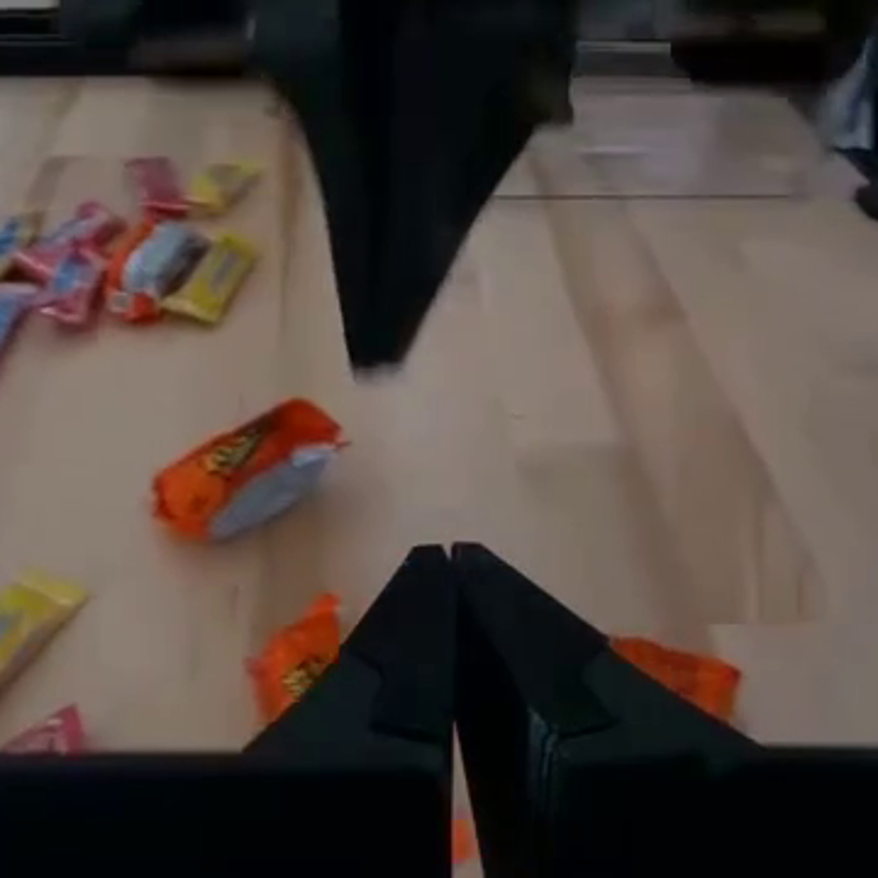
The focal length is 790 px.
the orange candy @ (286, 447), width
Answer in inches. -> The breadth of the orange candy @ (286, 447) is about 1.3 in.
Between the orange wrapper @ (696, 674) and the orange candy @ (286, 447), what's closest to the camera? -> Between the orange wrapper @ (696, 674) and the orange candy @ (286, 447), the lens is nearest to the orange wrapper.
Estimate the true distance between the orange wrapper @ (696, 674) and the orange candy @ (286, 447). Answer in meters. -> As the crow flies, the orange wrapper @ (696, 674) to the orange candy @ (286, 447) is 0.142 m.
